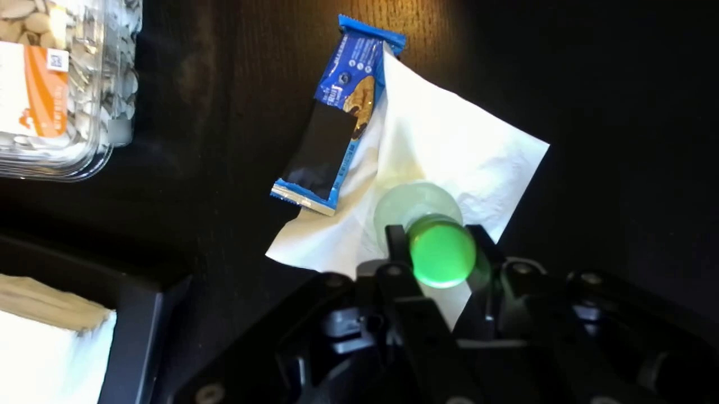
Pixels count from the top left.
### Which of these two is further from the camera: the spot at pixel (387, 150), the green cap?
The spot at pixel (387, 150).

